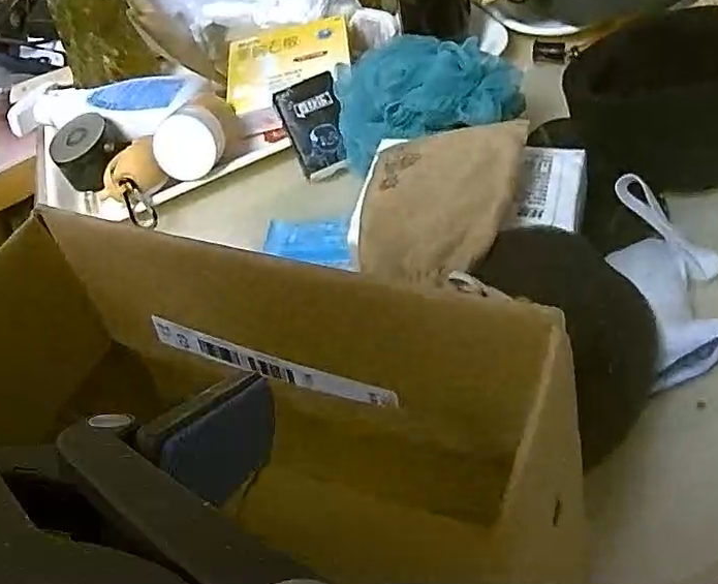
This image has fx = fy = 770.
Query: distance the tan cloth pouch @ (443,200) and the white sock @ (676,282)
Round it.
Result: The distance is about 14 cm.
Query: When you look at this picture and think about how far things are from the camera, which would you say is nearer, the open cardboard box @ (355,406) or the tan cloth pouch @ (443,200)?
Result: It looks like the open cardboard box is nearer.
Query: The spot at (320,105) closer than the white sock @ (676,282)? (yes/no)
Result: no
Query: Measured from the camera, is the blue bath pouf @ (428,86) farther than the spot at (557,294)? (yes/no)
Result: yes
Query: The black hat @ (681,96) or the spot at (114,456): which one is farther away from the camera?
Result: The black hat @ (681,96), I'd say.
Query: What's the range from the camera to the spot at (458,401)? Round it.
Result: 28 cm from the camera.
